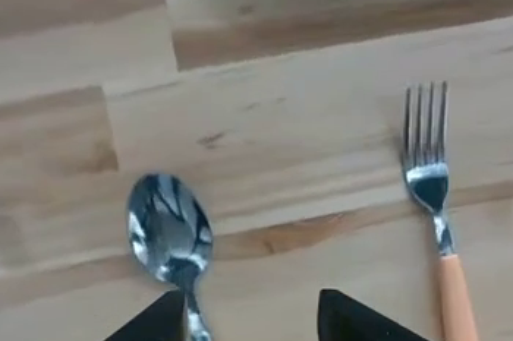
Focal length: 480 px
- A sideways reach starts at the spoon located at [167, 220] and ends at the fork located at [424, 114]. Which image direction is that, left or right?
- right
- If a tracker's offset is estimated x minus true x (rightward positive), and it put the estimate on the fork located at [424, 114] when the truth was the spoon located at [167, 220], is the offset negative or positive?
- positive
